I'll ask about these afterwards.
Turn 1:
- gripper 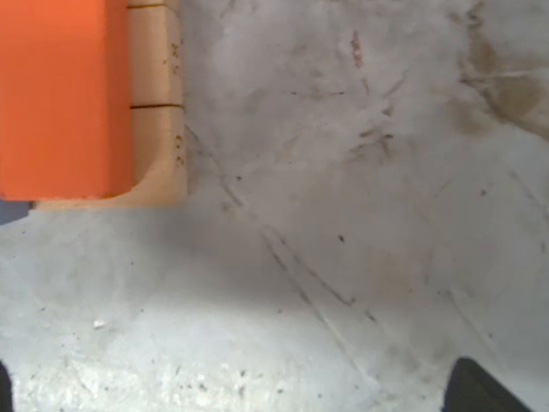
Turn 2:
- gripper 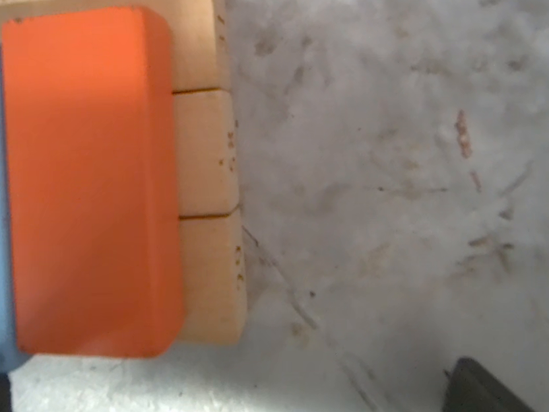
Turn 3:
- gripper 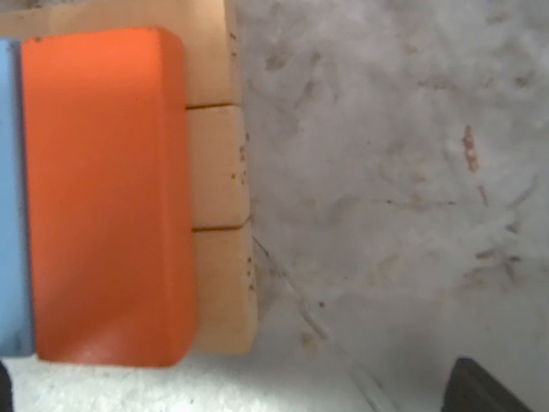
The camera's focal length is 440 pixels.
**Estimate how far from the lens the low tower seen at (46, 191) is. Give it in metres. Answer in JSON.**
{"answer_m": 0.083}

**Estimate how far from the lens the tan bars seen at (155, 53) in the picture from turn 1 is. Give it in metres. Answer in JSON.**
{"answer_m": 0.111}

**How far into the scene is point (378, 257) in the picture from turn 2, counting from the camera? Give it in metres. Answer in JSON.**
{"answer_m": 0.107}

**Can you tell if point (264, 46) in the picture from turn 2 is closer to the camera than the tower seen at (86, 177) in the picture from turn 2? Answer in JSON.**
{"answer": false}

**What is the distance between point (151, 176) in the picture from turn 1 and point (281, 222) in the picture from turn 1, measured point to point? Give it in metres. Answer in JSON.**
{"answer_m": 0.039}

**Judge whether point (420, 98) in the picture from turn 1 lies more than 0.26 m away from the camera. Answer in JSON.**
{"answer": false}

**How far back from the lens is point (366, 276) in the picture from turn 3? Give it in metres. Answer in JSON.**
{"answer_m": 0.110}

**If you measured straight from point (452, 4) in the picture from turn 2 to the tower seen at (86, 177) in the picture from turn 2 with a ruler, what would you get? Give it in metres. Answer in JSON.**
{"answer_m": 0.084}

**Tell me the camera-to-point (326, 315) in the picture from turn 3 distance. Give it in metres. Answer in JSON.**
{"answer_m": 0.113}

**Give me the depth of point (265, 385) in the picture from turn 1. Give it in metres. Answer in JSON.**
{"answer_m": 0.139}

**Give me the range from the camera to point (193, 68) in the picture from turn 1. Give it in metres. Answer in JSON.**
{"answer_m": 0.125}

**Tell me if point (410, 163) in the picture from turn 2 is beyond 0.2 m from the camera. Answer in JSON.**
{"answer": false}

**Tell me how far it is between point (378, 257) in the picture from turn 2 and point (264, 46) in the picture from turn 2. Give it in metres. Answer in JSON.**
{"answer_m": 0.052}

